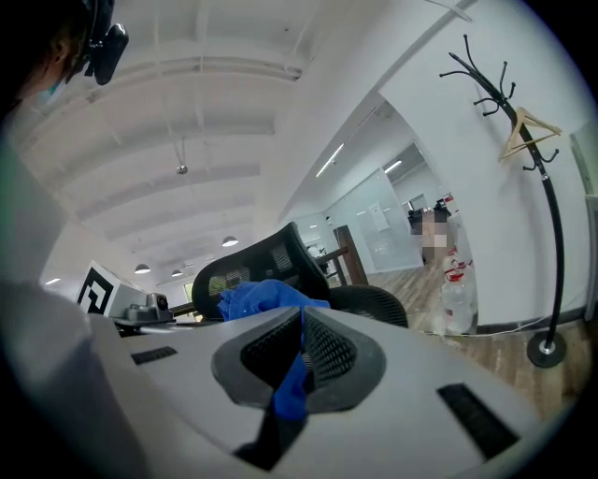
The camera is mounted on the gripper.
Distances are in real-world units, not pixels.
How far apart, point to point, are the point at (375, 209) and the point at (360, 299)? Approximately 347.9 cm.
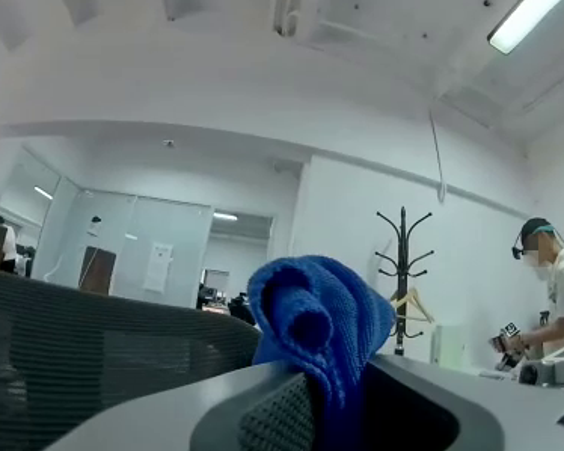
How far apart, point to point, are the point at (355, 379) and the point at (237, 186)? Approximately 348.0 cm.
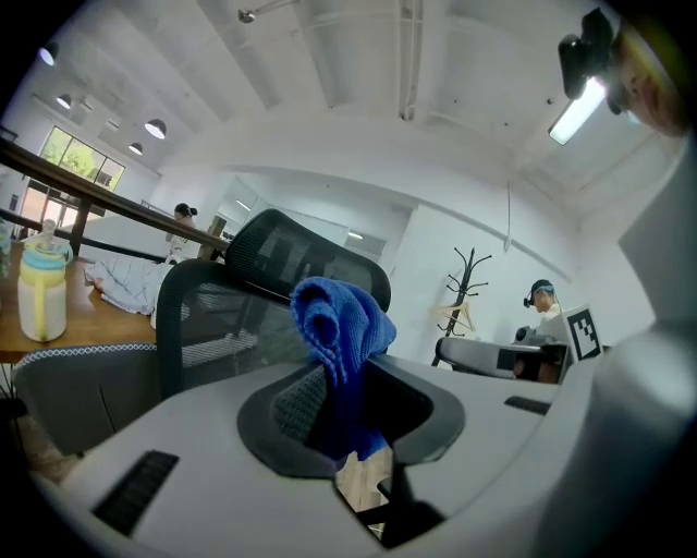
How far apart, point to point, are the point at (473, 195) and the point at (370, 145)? Approximately 130.3 cm.
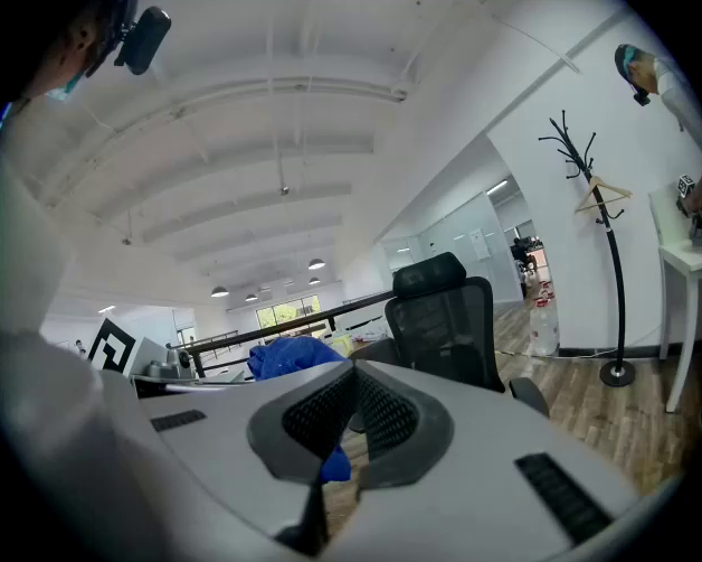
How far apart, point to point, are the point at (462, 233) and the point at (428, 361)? Approximately 385.5 cm.
